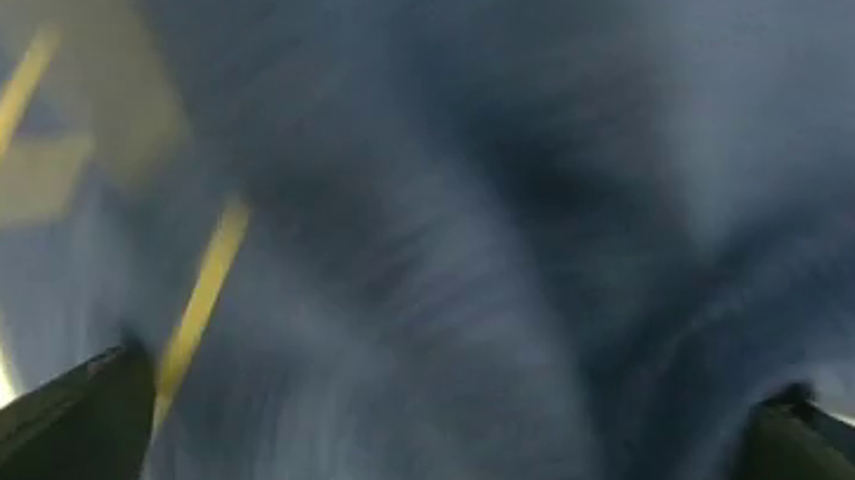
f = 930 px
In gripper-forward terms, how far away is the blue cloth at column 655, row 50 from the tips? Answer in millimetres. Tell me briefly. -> Still 16 mm.
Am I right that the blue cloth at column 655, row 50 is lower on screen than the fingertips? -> No.
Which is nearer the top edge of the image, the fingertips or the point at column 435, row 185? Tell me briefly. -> The point at column 435, row 185 is nearer the top of the image than the fingertips.
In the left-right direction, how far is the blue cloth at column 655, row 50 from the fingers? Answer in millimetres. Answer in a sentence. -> My estimate is 32 mm to the right.
